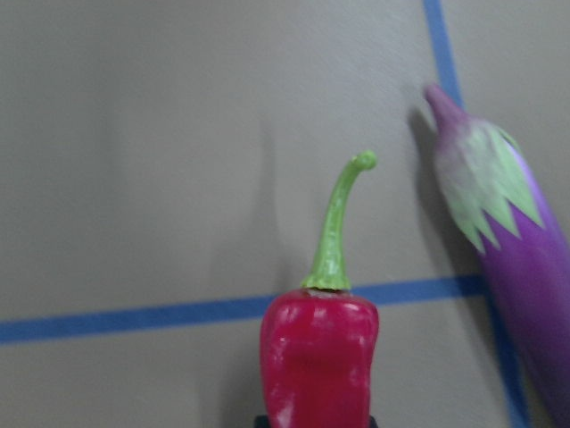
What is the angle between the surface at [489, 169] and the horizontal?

about 19°

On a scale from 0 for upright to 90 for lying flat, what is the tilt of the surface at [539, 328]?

about 47°

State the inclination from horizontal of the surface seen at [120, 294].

about 0°

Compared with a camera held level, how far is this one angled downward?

about 81°

